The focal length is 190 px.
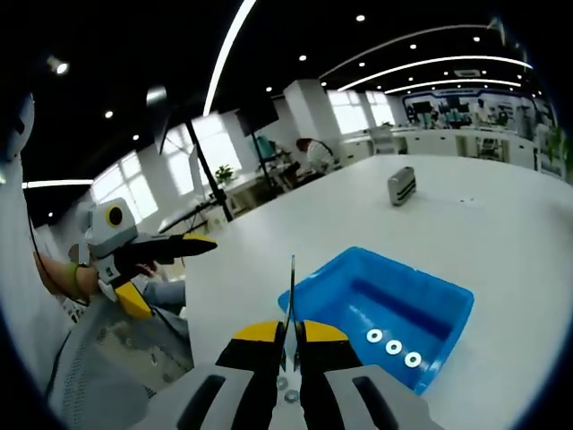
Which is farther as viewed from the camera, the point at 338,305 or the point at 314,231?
the point at 314,231

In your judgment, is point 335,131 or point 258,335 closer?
point 258,335

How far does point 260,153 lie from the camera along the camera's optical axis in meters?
1.786

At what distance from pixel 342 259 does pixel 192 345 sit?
0.253m

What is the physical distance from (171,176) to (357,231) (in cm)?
427.8

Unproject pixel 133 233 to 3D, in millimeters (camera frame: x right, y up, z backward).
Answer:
(-215, -4, -198)

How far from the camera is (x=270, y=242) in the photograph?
44.9 centimetres

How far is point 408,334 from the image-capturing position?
5.60 inches

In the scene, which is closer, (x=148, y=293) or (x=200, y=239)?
(x=200, y=239)

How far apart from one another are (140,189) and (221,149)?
2.098 metres

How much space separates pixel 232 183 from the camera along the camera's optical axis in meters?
2.525

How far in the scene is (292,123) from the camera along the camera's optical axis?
4.204 m

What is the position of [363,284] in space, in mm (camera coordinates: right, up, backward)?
(96, -70, -225)

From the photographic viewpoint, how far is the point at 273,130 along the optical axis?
13.367 ft

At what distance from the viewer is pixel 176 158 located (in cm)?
341.2

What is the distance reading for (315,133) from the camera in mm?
3517

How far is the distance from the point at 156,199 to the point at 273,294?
432.3 cm

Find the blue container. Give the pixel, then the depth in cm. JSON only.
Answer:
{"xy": [345, 305], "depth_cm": 21.4}
